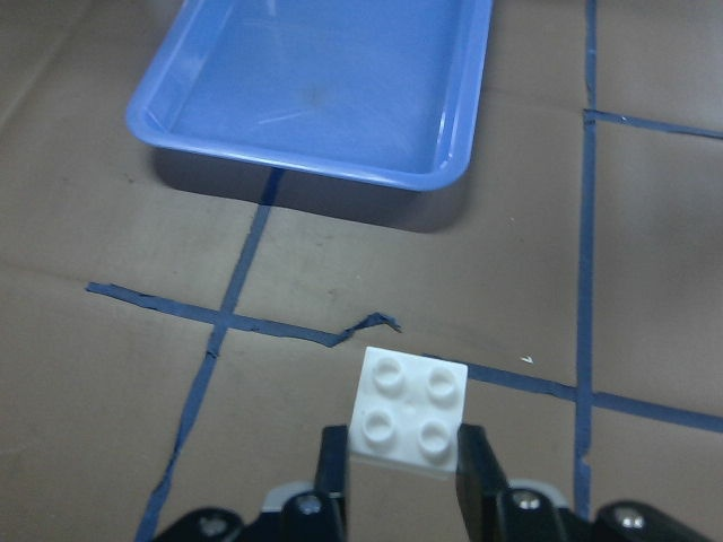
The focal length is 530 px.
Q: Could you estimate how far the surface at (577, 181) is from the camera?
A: 409 mm
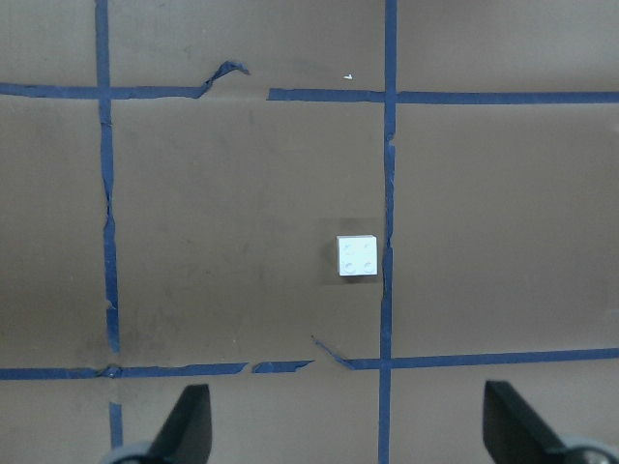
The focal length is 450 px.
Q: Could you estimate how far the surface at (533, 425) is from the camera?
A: 116 mm
